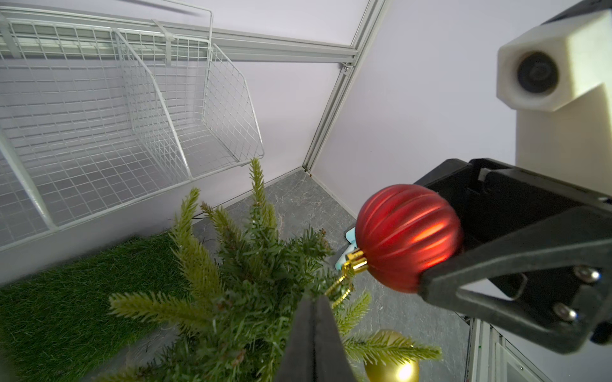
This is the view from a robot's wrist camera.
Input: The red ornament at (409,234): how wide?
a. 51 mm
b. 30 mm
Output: a
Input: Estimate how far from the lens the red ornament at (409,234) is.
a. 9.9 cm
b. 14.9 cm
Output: a
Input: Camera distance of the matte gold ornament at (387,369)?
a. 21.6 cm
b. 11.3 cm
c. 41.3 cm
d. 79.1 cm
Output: a
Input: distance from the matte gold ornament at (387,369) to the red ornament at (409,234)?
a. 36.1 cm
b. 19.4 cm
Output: b
